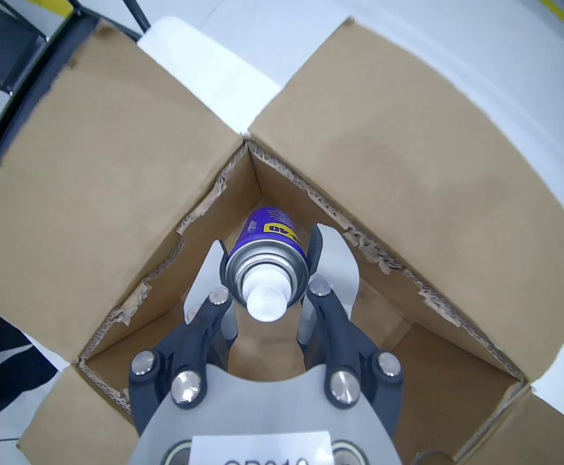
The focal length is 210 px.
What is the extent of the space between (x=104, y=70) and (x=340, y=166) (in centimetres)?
18.9

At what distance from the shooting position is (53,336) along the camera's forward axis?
159 millimetres

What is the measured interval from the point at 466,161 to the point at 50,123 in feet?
1.014

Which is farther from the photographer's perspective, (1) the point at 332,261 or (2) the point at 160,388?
(1) the point at 332,261

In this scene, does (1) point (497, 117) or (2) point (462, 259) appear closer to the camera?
(2) point (462, 259)

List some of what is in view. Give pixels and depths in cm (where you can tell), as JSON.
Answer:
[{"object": "box", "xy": [110, 145], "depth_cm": 15.3}, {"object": "blue spray can", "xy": [268, 234]}]

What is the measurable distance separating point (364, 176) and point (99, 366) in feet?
0.903

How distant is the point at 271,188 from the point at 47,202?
186 millimetres

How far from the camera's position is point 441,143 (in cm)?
15.3

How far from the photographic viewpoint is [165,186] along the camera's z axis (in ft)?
0.524

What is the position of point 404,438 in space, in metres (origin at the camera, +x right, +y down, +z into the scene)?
(0.119, 0.203, 0.181)

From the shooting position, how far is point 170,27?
1.117 ft

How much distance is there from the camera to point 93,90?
0.146 m

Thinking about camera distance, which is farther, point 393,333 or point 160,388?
point 393,333

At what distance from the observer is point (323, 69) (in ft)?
0.534

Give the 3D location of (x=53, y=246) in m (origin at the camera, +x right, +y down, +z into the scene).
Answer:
(-0.172, 0.018, 0.153)

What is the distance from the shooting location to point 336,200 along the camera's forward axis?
15.7 cm

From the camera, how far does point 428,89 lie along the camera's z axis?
6.07 inches
